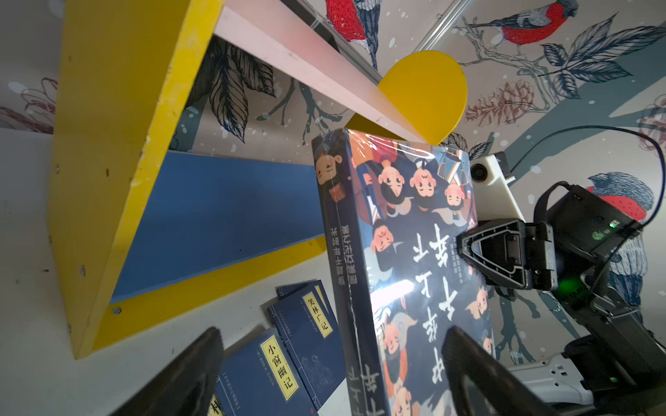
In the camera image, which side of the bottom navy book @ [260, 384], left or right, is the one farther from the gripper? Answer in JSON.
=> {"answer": "left"}
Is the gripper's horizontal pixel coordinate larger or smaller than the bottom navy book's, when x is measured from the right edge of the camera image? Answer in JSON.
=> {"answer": "smaller"}
